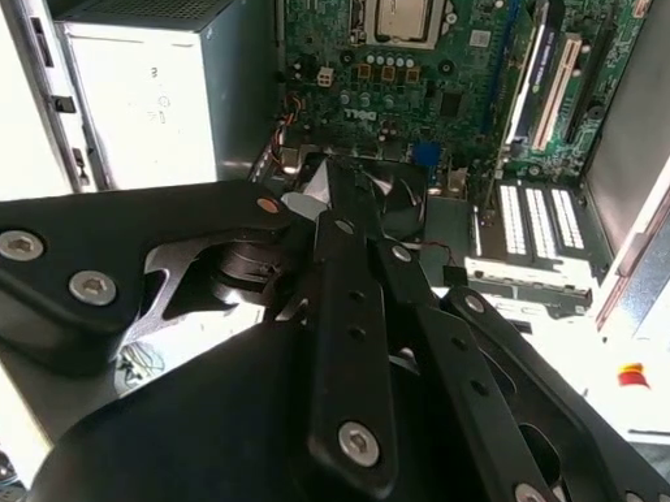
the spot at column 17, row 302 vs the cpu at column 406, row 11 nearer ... the spot at column 17, row 302
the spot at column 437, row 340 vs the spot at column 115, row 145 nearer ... the spot at column 437, row 340
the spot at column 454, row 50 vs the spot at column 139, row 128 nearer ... the spot at column 139, row 128
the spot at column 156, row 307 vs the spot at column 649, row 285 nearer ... the spot at column 156, row 307
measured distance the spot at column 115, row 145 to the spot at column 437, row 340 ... 0.27 m
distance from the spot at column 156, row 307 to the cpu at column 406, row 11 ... 0.33 m
